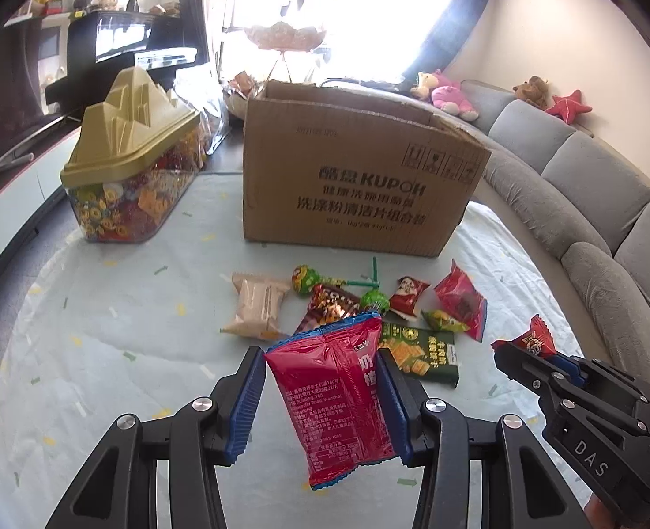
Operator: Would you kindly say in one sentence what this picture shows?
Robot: It shows robotic grippers handling packaged snacks on a covered table, with a cardboard box and a gold-lidded container behind them and a grey sofa to the side.
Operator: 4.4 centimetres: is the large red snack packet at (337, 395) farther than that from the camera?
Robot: Yep
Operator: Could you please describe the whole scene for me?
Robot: Black robotic grippers reach over a table with a pale cover, where one of them holds a red snack packet and another, at the right, has a small red wrapped item at its tip. Assorted wrapped snacks and sweets lie in the middle of the table, with a cardboard box and a clear container with a gold lid behind them. A grey sofa with soft toys along its back stands to the right, and bright light comes in from the background.
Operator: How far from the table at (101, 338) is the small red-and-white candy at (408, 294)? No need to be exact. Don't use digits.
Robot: Twenty-eight centimetres
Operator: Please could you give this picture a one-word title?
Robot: Snacks
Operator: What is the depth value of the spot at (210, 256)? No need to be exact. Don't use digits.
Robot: Twenty-six centimetres
